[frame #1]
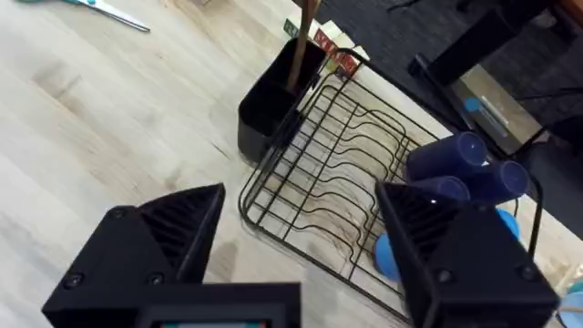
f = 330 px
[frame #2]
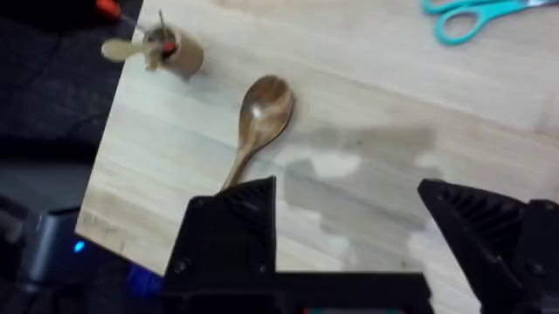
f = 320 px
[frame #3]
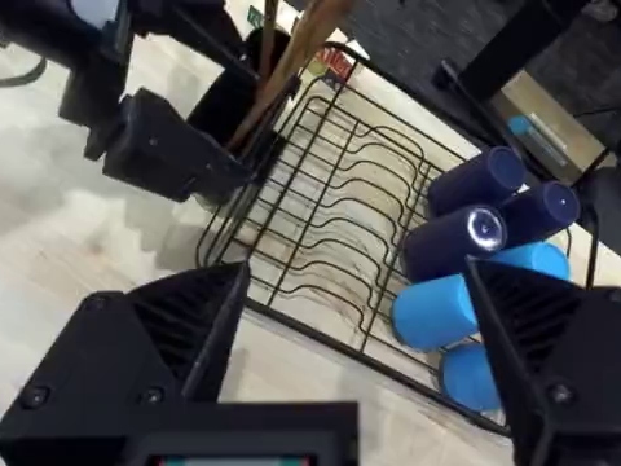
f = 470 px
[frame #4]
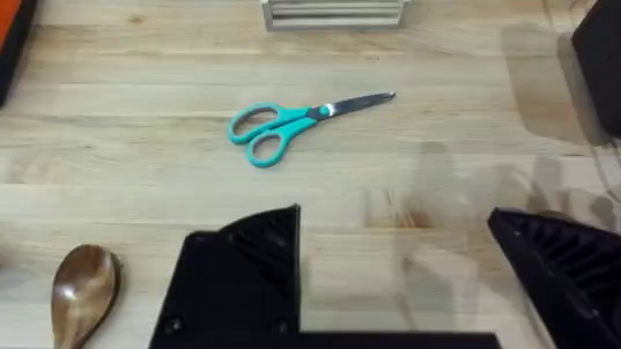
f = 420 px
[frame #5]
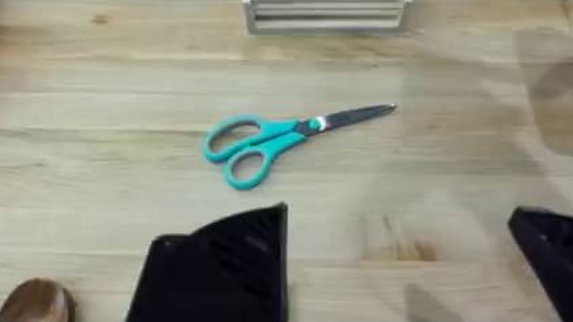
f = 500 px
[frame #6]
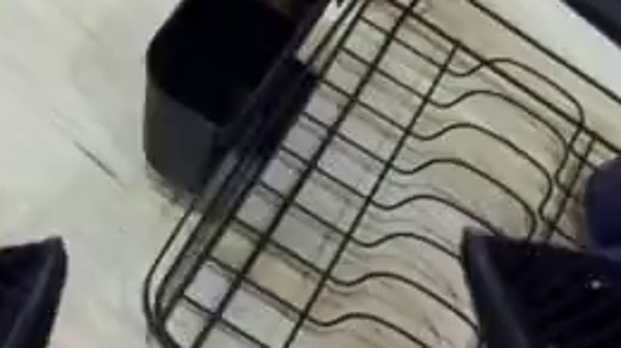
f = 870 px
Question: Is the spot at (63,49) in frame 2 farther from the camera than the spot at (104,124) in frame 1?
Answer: Yep

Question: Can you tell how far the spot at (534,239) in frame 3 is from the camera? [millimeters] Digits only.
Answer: 532

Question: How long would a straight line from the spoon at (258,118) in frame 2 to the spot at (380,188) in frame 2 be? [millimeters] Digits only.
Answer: 181

